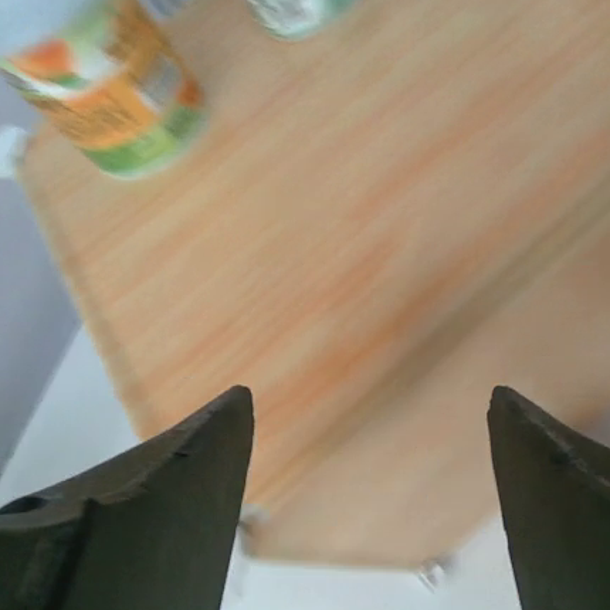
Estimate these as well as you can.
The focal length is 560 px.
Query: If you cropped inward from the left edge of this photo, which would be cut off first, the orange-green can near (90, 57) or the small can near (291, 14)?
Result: the orange-green can
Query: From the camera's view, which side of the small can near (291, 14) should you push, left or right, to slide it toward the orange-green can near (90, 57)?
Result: right
